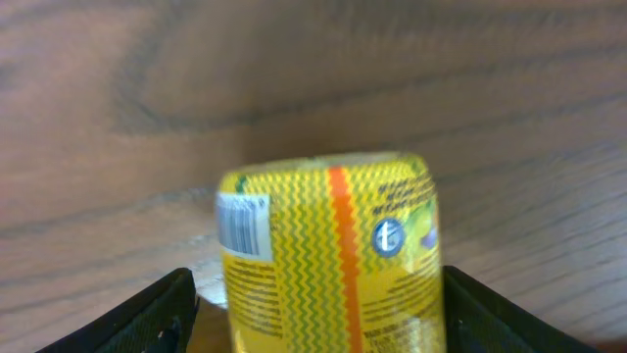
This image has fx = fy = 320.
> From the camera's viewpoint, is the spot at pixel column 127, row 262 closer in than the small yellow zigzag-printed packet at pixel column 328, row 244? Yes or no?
No
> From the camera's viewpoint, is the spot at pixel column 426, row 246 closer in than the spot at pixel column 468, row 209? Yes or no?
Yes
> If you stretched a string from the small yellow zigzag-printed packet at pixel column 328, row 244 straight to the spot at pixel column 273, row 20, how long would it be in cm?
I'd say 8.5 cm.
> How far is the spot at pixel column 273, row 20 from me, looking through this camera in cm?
Its depth is about 11.2 cm.
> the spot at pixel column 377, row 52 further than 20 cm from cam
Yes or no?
No
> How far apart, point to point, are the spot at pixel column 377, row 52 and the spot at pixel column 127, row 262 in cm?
My estimate is 12.4 cm.
